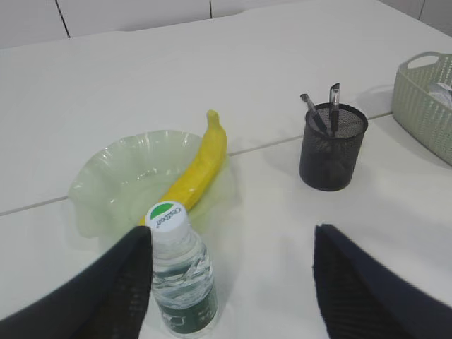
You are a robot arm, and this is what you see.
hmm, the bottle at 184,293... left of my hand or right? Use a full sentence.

Relative to my fingers, the bottle at 184,293 is on my left.

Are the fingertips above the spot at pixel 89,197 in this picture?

No.

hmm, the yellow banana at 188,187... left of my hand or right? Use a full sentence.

Relative to my fingers, the yellow banana at 188,187 is on my left.

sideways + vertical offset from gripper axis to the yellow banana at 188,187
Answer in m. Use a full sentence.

To line the gripper up with the yellow banana at 188,187 in its own frame, it should move 0.056 m to the left and 0.134 m down.

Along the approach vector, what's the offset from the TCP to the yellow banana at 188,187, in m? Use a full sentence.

Projected onto the approach axis, the distance from the fingertips to the yellow banana at 188,187 comes to 0.324 m.

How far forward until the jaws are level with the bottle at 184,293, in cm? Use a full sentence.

The forward offset of the bottle at 184,293 from the gripper's fingertips along the gripper's pointing direction is 13.8 cm.

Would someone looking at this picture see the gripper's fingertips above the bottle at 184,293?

Yes.

